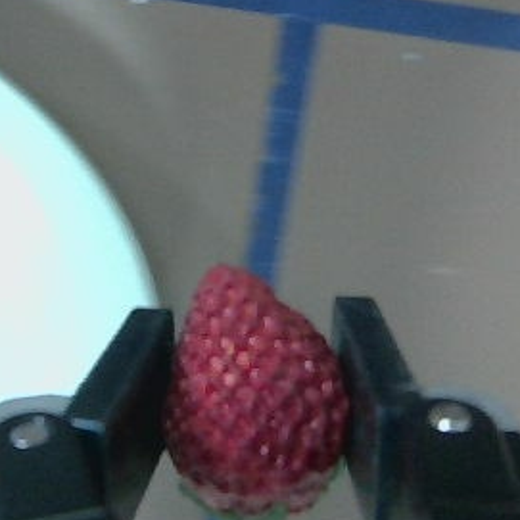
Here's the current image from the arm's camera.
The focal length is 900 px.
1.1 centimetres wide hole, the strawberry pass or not No.
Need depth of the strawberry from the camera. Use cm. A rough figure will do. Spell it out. Thirteen centimetres.
